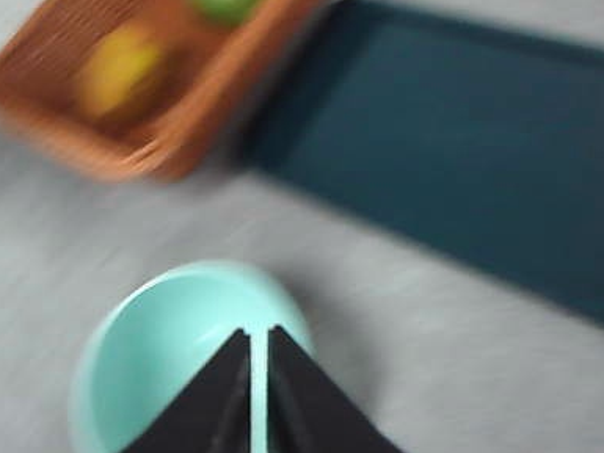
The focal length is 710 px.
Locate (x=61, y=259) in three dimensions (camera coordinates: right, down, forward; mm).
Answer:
(-164, 23, 477)

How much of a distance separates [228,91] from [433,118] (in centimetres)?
13.0

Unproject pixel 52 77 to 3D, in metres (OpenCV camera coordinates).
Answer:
(-0.194, -0.116, 0.535)

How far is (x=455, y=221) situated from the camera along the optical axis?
1.324ft

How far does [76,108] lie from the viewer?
0.532 metres

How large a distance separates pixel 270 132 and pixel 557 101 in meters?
0.178

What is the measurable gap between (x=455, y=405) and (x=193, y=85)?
0.285 m

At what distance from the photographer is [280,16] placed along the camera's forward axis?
0.457 m

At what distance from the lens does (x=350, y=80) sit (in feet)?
1.558

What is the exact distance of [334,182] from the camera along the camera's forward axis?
0.440 metres

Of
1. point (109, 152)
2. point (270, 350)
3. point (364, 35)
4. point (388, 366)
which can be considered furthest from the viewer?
point (364, 35)

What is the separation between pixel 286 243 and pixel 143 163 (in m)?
0.099

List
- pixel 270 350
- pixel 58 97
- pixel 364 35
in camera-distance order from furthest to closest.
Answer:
pixel 58 97 → pixel 364 35 → pixel 270 350

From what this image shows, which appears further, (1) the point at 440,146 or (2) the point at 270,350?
(1) the point at 440,146

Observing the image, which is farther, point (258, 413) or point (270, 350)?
point (258, 413)

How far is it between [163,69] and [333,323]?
0.219 meters

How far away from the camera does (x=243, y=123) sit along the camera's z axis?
1.605 feet

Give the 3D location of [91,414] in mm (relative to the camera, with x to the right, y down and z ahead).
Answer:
(-108, 96, 364)

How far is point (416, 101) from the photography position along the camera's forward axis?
45.1 cm

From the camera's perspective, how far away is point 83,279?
464 mm

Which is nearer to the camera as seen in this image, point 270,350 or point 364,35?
point 270,350

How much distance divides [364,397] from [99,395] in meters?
0.138

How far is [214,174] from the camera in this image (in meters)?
0.474
